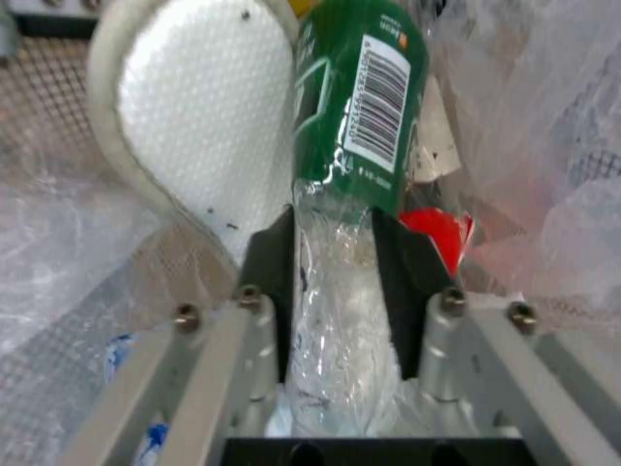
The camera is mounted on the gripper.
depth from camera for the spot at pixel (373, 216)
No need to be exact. Approx. 12 cm
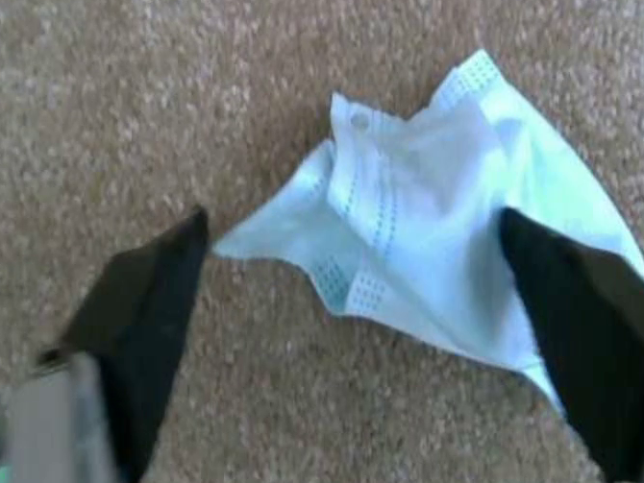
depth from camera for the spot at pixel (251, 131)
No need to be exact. Approx. 15 cm
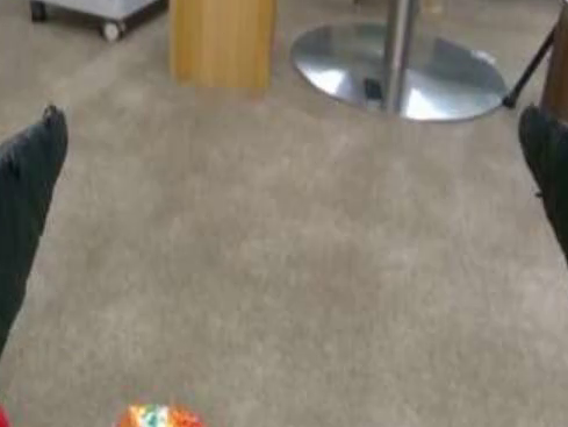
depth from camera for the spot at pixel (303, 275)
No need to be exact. Approx. 86 cm
